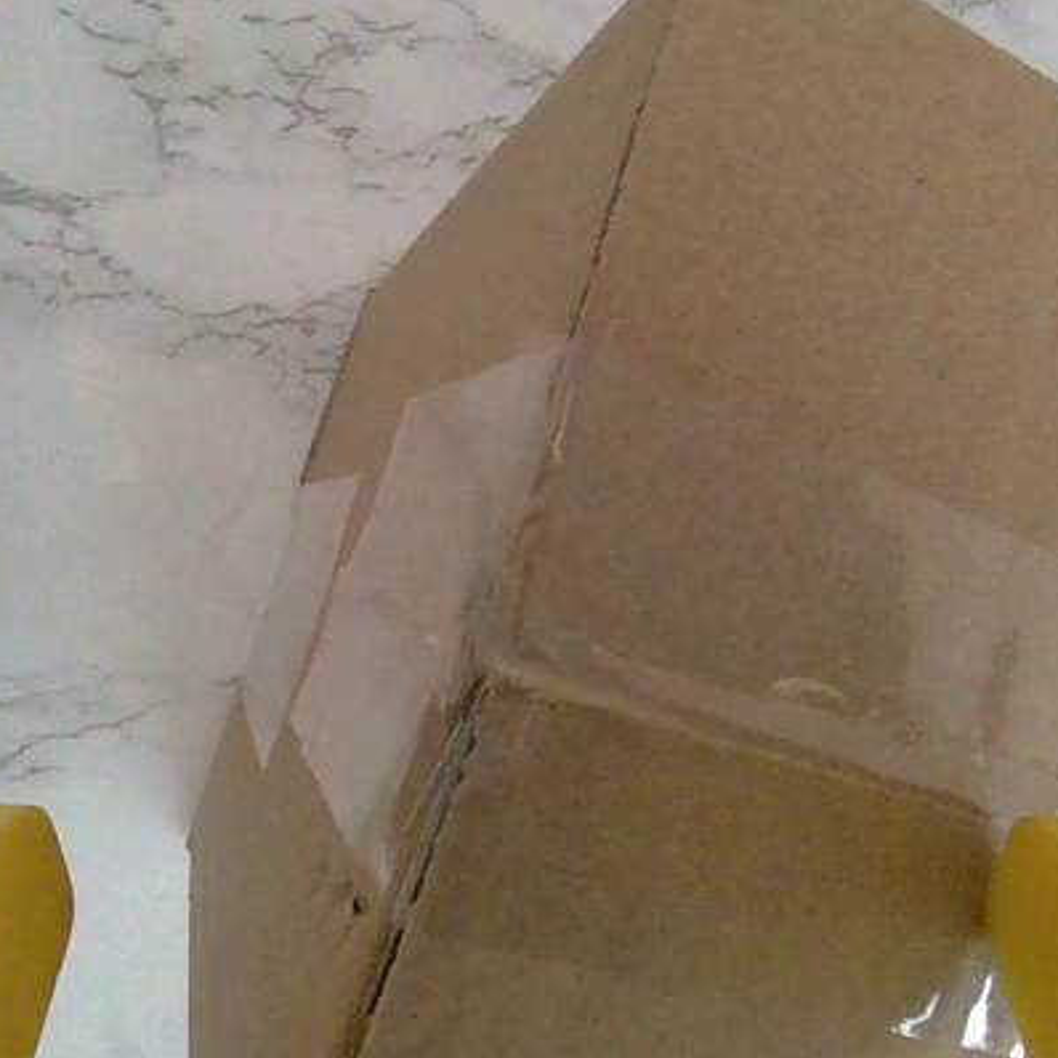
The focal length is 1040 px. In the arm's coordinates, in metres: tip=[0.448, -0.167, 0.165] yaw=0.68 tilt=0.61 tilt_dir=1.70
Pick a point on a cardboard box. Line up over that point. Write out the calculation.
Cardboard box: pixel (838, 471)
Going straight down, the gripper lands at: (530, 869)
Error right in the picture ≈ 0.021 m
Error up in the picture ≈ 0.036 m
Picture right, in the arm's axes = (cos(yaw), sin(yaw)) = (cos(0.68), sin(0.68)) = (0.778, 0.629)
Picture up, in the arm's axes = (-sin(yaw), cos(yaw)) = (-0.629, 0.778)
Move = error right * picture right + error up * picture up = 0.021 * (0.778, 0.629) + 0.036 * (-0.629, 0.778) = (-0.006, 0.041) m
Goal = tip + move = (0.448, -0.167) + (-0.006, 0.041) = (0.442, -0.126) m
Length of the move = sqrt((-0.006)^2 + 0.041^2) = 0.041 m
Lined up to begin with (within 0.02 m)? 0.041 >= 0.02, so no
